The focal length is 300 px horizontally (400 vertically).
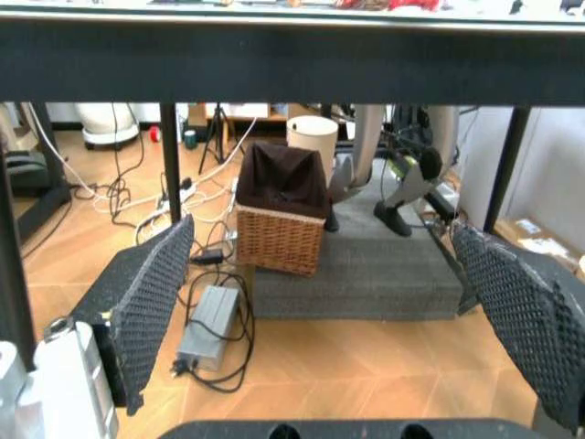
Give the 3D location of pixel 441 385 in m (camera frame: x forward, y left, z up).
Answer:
(0.915, -0.472, -0.393)

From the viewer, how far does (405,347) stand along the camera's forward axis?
1016 millimetres

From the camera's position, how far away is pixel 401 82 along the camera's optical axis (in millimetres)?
211

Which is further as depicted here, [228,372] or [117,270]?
[228,372]

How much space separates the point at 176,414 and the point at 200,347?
158 mm

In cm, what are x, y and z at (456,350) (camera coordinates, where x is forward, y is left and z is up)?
(101.0, -57.5, -34.4)

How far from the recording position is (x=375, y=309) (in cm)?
107.9

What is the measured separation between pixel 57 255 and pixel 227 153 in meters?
1.159

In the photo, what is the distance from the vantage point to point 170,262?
0.078 meters

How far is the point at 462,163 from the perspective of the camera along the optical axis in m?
1.904

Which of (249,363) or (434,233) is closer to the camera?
(249,363)

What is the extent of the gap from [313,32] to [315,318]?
97.1 centimetres

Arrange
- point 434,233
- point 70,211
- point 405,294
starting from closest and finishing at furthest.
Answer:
point 405,294 < point 434,233 < point 70,211

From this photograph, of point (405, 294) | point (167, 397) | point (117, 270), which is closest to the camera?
point (117, 270)

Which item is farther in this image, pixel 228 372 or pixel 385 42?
pixel 228 372

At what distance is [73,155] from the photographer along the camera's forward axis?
6.956 ft

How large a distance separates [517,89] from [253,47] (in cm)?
19.7

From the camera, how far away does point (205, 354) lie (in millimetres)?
916

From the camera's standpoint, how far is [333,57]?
0.200m

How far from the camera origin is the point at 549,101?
227mm

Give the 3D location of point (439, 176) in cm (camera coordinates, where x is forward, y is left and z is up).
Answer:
(109.0, -55.2, 11.4)

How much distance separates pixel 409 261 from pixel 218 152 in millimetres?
1484

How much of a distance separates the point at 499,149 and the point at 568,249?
490mm
